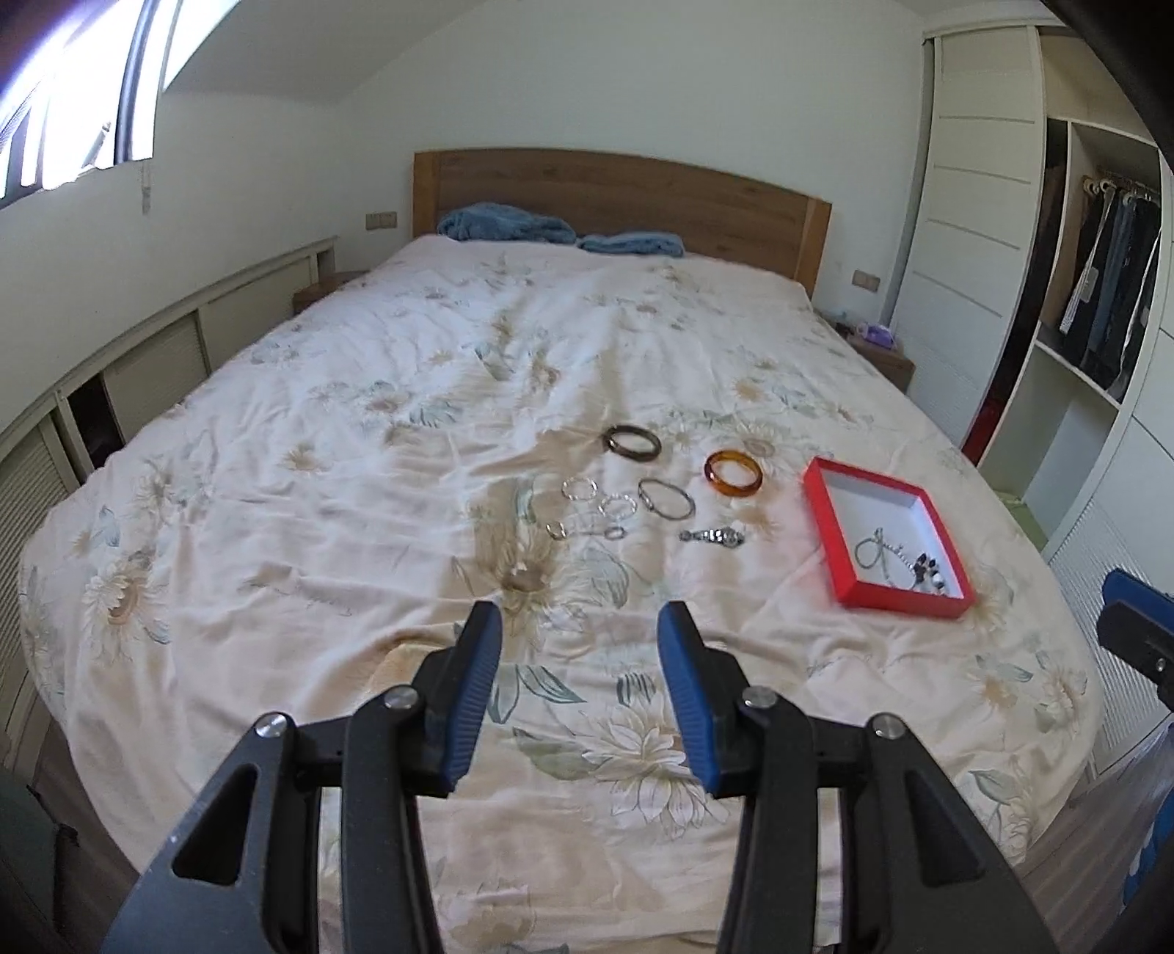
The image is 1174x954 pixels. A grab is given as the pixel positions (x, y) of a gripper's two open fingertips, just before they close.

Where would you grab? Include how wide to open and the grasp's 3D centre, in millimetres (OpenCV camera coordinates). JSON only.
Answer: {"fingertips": [[700, 462], [765, 487]], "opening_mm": 90, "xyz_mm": [190, -25, 543]}

